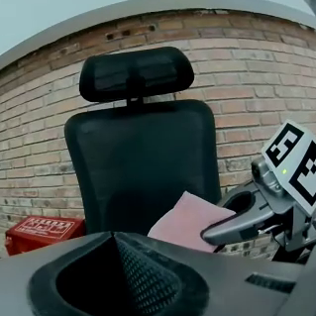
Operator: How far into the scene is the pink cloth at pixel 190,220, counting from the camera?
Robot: About 23.2 cm.
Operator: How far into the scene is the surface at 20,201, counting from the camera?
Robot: About 63.7 cm.
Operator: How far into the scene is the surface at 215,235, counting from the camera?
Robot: About 20.8 cm.
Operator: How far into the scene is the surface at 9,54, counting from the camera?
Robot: About 43.1 cm.
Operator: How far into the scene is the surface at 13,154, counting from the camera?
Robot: About 60.3 cm.
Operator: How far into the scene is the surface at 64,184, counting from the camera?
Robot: About 64.1 cm.
